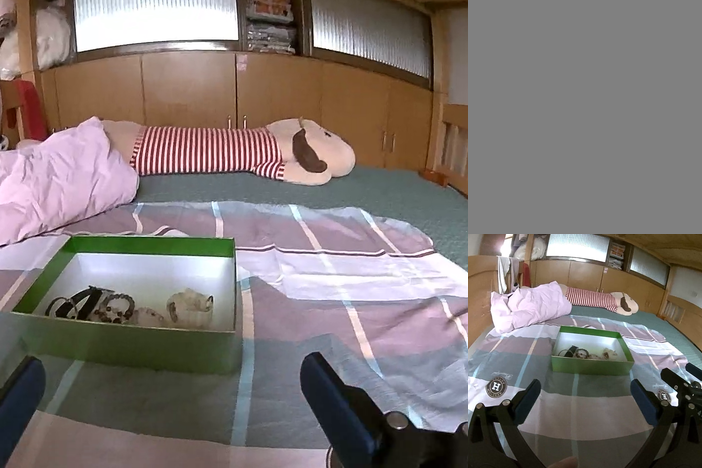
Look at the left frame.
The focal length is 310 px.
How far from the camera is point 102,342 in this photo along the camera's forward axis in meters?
0.306

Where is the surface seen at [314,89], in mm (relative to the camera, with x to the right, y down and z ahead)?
(373, -632, 1221)

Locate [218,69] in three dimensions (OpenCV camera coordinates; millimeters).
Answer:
(-33, -680, 1144)

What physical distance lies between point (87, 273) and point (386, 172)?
131.9 cm

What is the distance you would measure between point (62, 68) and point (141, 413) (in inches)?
52.42

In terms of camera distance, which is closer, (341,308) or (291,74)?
(341,308)

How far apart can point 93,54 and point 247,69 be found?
2.178 ft

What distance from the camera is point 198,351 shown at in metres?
0.309

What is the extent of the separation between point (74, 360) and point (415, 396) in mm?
437

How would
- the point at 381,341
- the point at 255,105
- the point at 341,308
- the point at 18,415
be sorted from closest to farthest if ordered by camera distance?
1. the point at 18,415
2. the point at 381,341
3. the point at 341,308
4. the point at 255,105

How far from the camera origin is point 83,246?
473 mm

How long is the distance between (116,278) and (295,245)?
35.7 cm

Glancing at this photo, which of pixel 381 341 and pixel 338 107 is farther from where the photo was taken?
pixel 338 107

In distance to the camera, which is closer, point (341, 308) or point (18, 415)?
point (18, 415)

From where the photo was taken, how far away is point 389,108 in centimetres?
128.0

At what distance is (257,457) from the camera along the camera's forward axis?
238 millimetres

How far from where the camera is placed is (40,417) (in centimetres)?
24.0

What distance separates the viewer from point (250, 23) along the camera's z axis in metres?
1.262

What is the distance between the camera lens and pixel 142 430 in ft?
0.832

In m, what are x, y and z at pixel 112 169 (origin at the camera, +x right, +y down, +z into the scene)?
(-0.302, -0.174, 0.736)

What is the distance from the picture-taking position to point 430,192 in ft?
3.680

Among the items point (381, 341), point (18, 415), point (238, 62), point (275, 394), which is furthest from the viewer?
point (238, 62)

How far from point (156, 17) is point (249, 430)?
1.434 m
